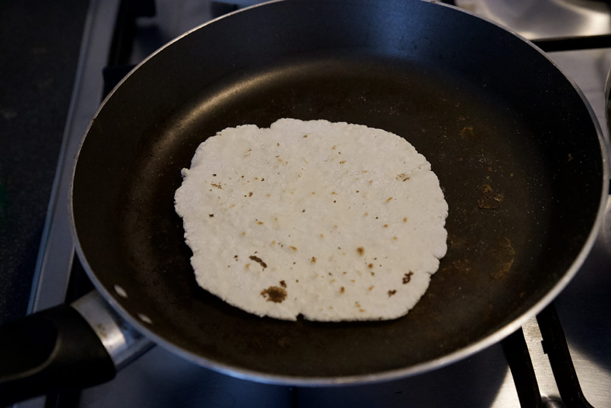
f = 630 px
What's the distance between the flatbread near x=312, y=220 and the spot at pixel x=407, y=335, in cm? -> Roughly 7.4 cm
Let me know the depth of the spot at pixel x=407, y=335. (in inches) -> Roughly 11.8 in
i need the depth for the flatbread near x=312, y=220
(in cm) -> Roughly 32.4 cm
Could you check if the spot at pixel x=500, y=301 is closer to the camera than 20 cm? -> Nope
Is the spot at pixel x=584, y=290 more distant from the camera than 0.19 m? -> Yep
